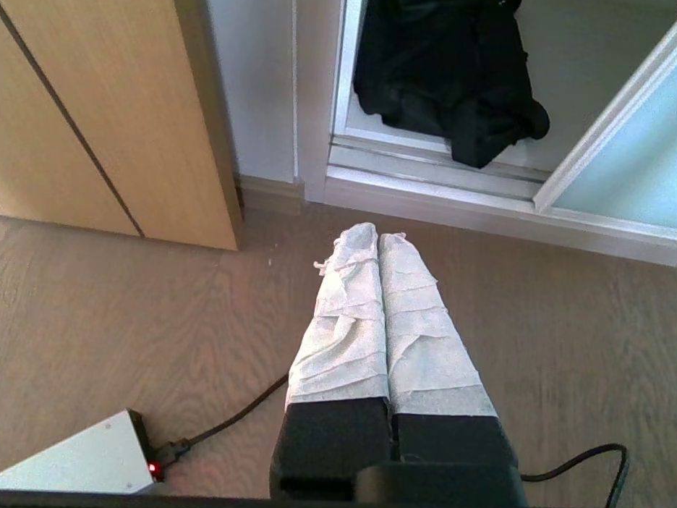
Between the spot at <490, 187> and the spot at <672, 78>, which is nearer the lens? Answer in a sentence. For the spot at <672, 78> versus the spot at <490, 187>, closer to the camera is the spot at <672, 78>.
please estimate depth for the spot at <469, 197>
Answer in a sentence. The depth of the spot at <469, 197> is 76.0 cm.
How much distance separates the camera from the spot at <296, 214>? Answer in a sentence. Measured from the camera, the spot at <296, 214> is 79.6 cm away.
